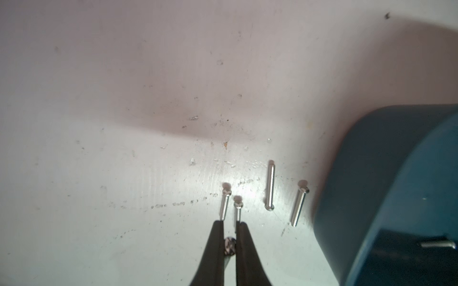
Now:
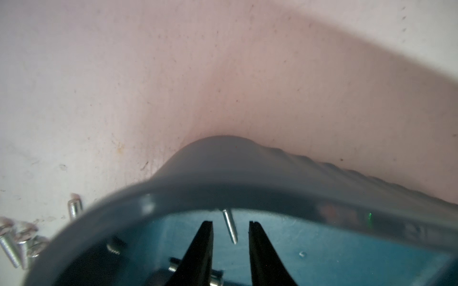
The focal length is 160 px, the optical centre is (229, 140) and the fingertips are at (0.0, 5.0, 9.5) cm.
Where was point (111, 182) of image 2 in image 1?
[297, 149]
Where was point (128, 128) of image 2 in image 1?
[318, 109]
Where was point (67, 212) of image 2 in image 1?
[264, 174]
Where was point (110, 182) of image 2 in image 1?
[296, 150]
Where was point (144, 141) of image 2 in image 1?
[325, 118]
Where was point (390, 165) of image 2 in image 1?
out of view
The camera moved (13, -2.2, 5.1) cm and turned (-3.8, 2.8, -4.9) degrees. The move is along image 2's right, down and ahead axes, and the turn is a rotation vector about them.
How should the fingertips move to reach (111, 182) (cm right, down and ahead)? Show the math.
In image 1: (297, 149)
Lens distortion: small
Corrected for the turn = (297, 149) rotated by (3.8, -2.8, 4.9) degrees = (287, 144)
Disparity in x = 287 − 111 = 176 px
Pixels from centre = 287 − 229 = 58 px
Depth = (focal length × move right − pixels from centre × move ahead) / disparity = (160 × 13 − 58 × 5.1) / 176 = (2080 − 295.8) / 176 = 1784.2 / 176 = 10.1 cm
Right of the camera ≈ -7.4 cm
Down from the camera ≈ 2.5 cm
From the fingertips = (right, down, depth) − fingertips = (-7.4, 2.5, 10.1) − (0.0, 5.0, 9.5) = (-7.4, -2.5, 0.6) cm
Between the fingers? no
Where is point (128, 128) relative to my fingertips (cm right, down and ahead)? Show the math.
In image 1: (318, 109)
Lens distortion: small
Corrected for the turn = (318, 109) rotated by (3.8, -2.8, 4.9) degrees = (312, 106)
Disparity in x = 312 − 128 = 184 px
Pixels from centre = 312 − 229 = 83 px
Depth = (focal length × move right − pixels from centre × move ahead) / disparity = (160 × 13 − 83 × 5.1) / 184 = (2080 − 423.3) / 184 = 1656.7 / 184 = 9.0 cm
Right of the camera = (x − centre x) × depth / focal length = (128 − 229) × 9.0 / 160 = -5.7 cm
Down from the camera = (y − centre y) × depth / focal length = (128 − 140) × 9.0 / 160 = -0.7 cm
From the fingertips = (right, down, depth) − fingertips = (-5.7, -0.7, 9.0) − (0.0, 5.0, 9.5) = (-5.7, -5.7, -0.5) cm
Between the fingers? no
